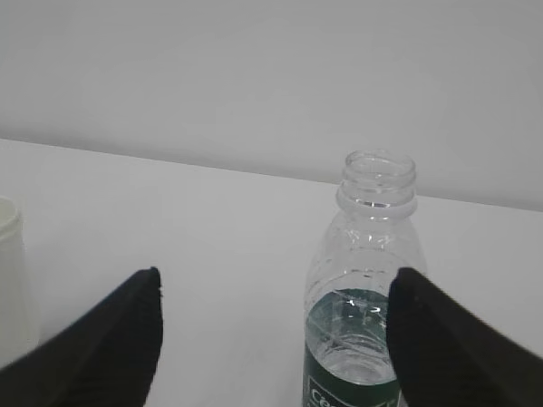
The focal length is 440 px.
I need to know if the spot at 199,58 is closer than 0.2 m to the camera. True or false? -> False
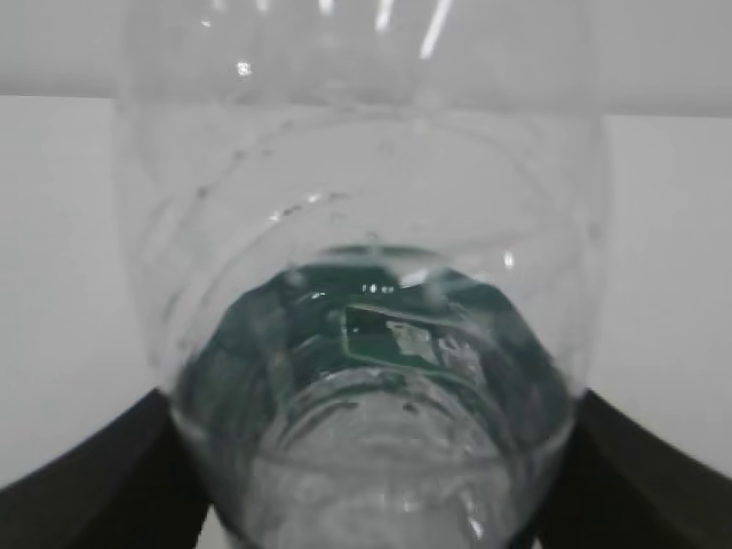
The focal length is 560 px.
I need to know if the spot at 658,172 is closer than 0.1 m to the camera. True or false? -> False
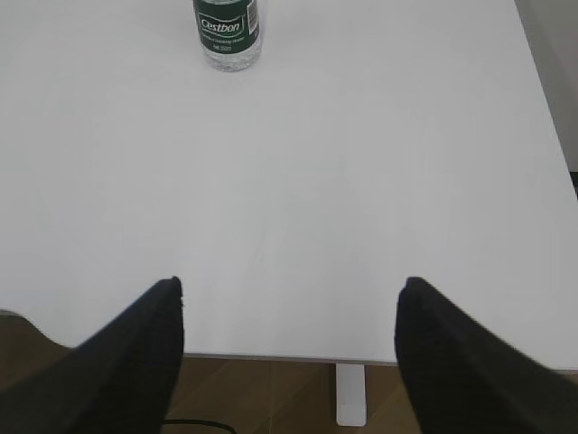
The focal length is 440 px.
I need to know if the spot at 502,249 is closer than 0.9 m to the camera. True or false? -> True
